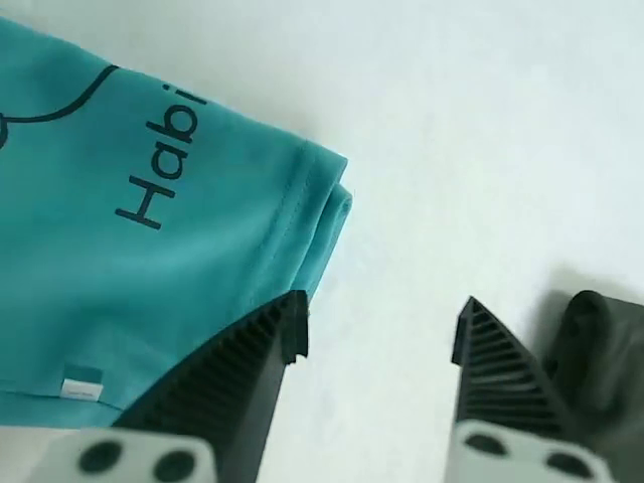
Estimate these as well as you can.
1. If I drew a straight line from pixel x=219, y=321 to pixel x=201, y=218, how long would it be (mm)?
43
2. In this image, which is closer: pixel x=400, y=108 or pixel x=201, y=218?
pixel x=201, y=218
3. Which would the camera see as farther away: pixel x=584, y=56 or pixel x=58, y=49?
pixel x=584, y=56
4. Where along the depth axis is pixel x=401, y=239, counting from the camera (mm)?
215
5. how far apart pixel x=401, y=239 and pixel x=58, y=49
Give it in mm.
162
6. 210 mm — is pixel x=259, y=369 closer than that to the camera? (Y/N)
Y
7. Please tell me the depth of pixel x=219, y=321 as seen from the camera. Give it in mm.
186
